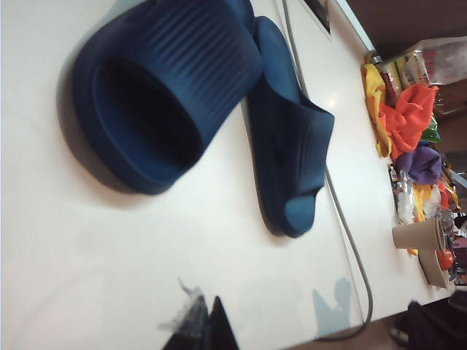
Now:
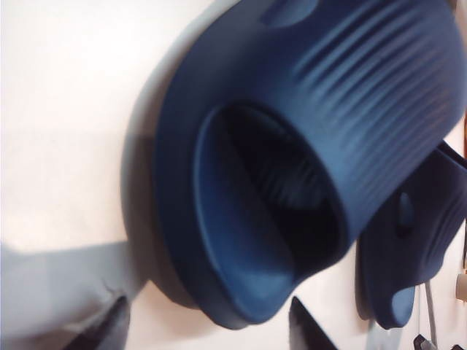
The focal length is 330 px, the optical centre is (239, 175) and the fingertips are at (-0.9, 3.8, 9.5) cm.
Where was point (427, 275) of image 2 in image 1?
[304, 185]
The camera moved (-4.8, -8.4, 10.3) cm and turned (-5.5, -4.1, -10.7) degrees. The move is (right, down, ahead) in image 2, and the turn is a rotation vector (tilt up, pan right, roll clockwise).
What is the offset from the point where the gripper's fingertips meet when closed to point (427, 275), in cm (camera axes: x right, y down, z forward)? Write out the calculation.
Same point in image 1: (304, 185)
Lens distortion: small
Without the rotation = (304, 185) rotated by (5.5, 4.1, 10.7) degrees = (329, 168)
Disparity in y = 168 - 275 = -107 px
Pixels from centre = 168 - 175 = -7 px
Depth = (focal length * move down - pixels from centre * move ahead) / disparity = (330 * (-8.4) - (-7) * 10.3) / (-107) = (-2772 - (-72.1)) / (-107) = -2699.9 / (-107) = 25.2 cm
Right of the camera: about 14.2 cm
Down from the camera: about 7.6 cm
From the fingertips = (right, down, depth) - fingertips = (14.2, 7.6, 25.2) - (-0.9, 3.8, 9.5) = (15.1, 3.8, 15.7) cm
Between the fingers? no
